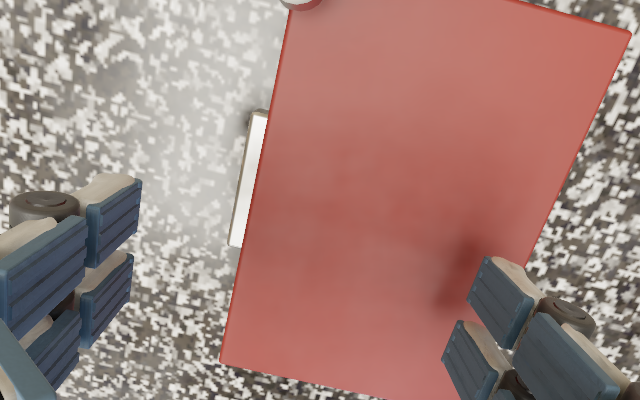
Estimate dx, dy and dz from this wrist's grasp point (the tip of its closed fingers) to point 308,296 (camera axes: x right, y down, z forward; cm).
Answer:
(0.0, 1.5, 3.2)

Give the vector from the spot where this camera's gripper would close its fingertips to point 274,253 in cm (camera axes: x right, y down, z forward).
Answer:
(-1.4, -0.5, 2.5)

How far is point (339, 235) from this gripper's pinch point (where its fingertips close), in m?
0.029

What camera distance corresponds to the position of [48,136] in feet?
0.771

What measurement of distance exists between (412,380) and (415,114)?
4.90 inches

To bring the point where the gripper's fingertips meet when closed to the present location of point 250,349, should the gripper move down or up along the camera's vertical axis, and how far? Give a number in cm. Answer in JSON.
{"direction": "down", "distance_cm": 4.2}

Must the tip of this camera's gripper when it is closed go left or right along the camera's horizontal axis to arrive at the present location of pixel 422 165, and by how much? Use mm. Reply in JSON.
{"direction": "right", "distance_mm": 45}

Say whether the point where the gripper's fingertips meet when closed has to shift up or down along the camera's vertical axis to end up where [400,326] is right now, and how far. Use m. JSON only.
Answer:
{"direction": "down", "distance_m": 0.029}

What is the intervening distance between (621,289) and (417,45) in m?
0.224

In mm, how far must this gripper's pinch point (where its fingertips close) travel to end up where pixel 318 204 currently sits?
32

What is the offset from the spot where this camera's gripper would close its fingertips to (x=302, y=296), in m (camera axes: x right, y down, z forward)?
(-0.003, 0.015, 0.032)

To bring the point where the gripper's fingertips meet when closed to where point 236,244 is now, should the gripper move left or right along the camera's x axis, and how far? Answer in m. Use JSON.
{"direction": "left", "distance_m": 0.031}

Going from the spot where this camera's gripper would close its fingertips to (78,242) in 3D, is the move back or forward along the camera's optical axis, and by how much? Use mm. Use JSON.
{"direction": "back", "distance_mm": 49}

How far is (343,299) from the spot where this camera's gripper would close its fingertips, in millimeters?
39

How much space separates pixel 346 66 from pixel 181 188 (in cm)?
14.0

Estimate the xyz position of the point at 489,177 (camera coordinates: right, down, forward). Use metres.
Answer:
(0.067, -0.009, 0.160)

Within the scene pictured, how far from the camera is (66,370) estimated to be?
4.25 inches

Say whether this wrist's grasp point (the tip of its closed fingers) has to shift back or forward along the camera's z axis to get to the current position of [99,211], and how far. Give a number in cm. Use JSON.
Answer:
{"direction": "back", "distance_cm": 4.0}

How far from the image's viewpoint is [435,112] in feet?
0.499

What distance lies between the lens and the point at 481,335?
0.145 meters
